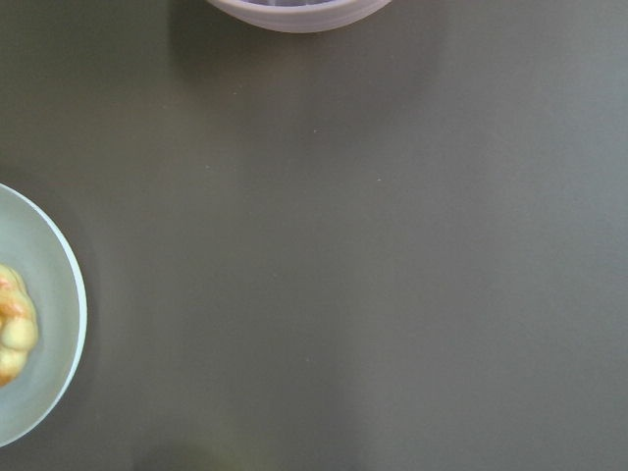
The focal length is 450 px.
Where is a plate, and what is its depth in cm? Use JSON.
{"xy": [33, 245], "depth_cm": 34.6}
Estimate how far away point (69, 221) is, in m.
0.348
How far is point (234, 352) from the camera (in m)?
0.333
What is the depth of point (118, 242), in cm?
34.3
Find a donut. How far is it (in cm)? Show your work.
Position in the image: (18, 316)
Endpoints: (19, 274), (19, 373)
Apparent size = 373 − 274 = 99 px
Actual size ≈ 7.5 cm
Depth = focal length × actual size ÷ apparent size = 450 × 7.5 ÷ 99 = 34.1 cm
